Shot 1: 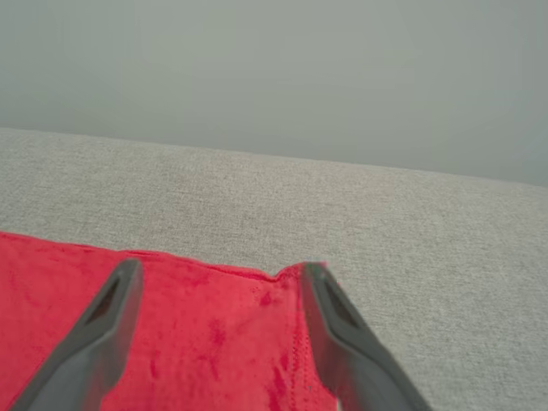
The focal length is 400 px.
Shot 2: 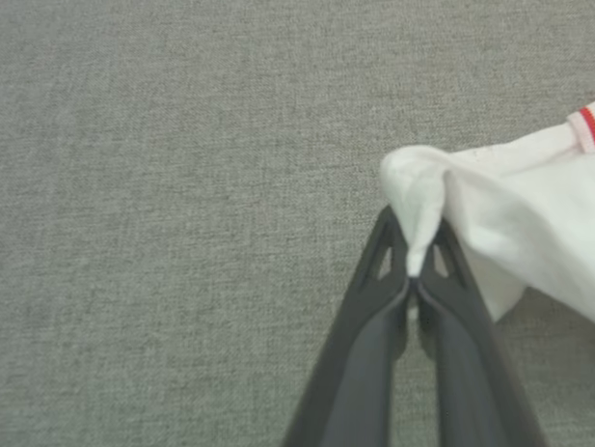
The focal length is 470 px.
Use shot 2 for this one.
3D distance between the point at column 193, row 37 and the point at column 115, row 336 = 11 centimeters
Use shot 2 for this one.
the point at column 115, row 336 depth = 14 centimeters
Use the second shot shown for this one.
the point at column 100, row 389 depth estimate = 13 centimeters
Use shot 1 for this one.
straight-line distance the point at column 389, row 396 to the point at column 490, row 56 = 46 centimeters
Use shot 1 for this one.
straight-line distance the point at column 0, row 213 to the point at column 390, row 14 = 39 centimeters
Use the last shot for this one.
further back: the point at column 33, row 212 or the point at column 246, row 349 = the point at column 33, row 212
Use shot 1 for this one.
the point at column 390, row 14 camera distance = 42 centimeters
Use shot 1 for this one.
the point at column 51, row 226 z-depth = 20 centimeters
